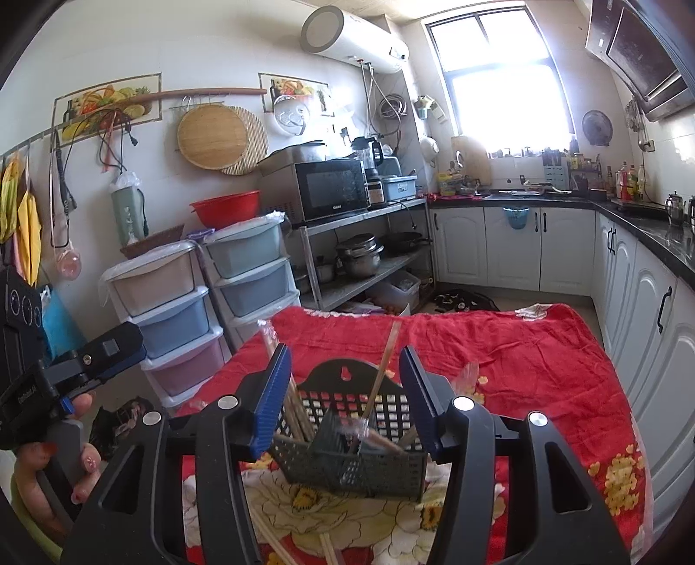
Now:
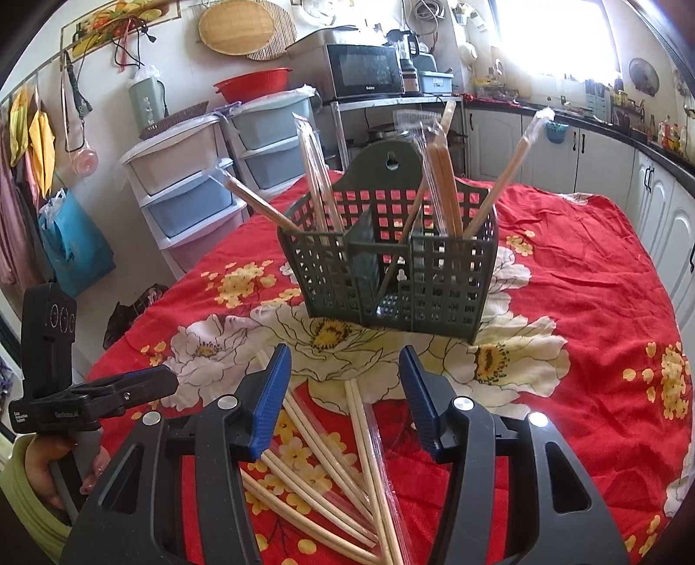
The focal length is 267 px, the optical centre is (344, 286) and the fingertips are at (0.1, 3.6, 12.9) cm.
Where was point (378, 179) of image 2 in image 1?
[335, 385]
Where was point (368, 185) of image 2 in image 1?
[327, 389]
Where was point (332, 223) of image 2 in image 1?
[301, 418]
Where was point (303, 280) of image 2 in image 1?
[280, 462]
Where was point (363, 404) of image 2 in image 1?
[334, 550]
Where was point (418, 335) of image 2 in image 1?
[374, 501]
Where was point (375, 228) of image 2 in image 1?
[336, 419]
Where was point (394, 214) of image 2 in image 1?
[351, 410]
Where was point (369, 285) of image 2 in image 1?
[332, 470]
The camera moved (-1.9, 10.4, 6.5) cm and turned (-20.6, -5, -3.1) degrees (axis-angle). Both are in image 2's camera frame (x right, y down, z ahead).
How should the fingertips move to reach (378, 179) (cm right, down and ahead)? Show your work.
Same point in image 1: (335, 385)
Lens distortion: too large to triangulate
Depth by eye ≈ 23.4 cm
Right of the camera ≈ 3.1 cm
Down from the camera ≈ -10.0 cm
Offset = (right, down, depth) - fingertips = (3.1, -10.0, 23.4) - (0.1, 3.6, 12.9) = (3.0, -13.6, 10.5) cm
Would closing now pinch that exact spot? no
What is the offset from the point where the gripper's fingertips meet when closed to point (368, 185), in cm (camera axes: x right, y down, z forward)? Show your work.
Same point in image 1: (327, 389)
Lens distortion: too large to triangulate
Depth by eye ≈ 24.2 cm
Right of the camera ≈ 2.2 cm
Down from the camera ≈ -9.6 cm
Offset = (right, down, depth) - fingertips = (2.2, -9.6, 24.2) - (0.1, 3.6, 12.9) = (2.1, -13.2, 11.3) cm
Would closing now pinch that exact spot? no
